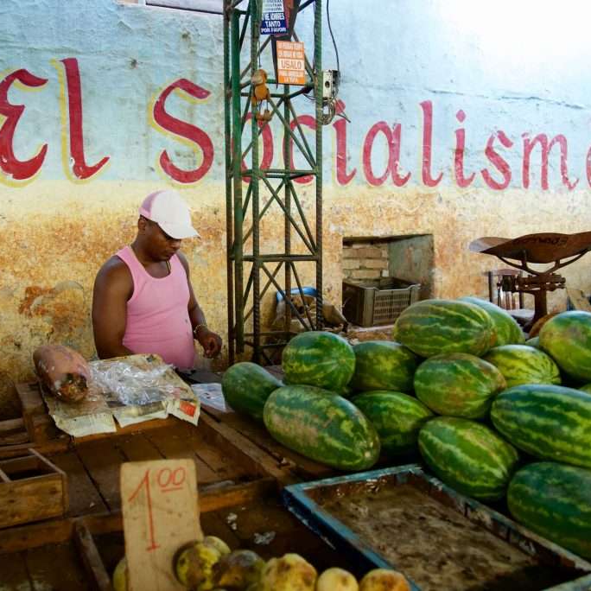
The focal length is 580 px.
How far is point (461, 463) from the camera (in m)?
1.556
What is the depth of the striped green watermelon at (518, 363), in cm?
178.2
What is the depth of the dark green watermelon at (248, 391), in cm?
218.2
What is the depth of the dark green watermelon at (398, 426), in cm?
177.7
